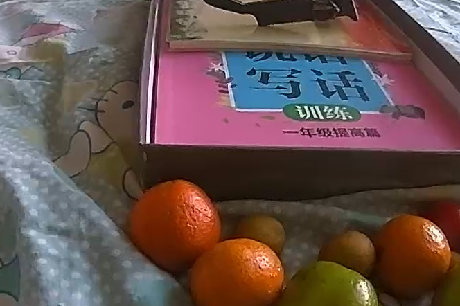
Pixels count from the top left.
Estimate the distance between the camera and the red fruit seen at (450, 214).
0.208 m
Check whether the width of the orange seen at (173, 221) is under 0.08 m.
yes
